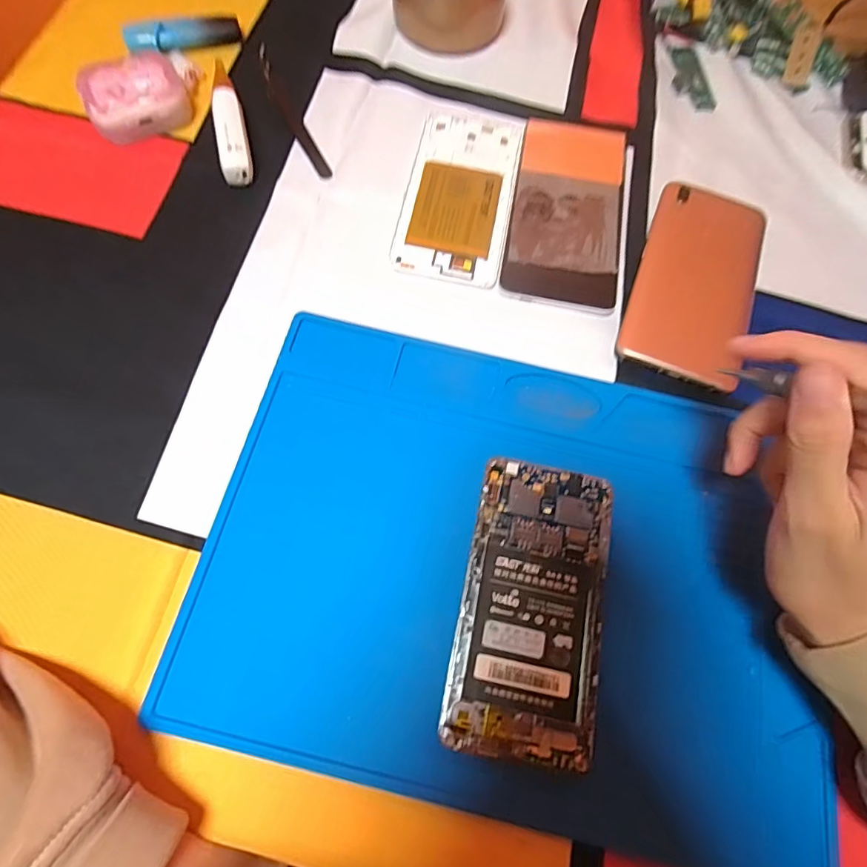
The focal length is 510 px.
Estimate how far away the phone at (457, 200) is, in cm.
34.7
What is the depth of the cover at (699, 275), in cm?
32.9
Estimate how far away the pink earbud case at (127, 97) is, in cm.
35.5
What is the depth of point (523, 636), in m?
0.252
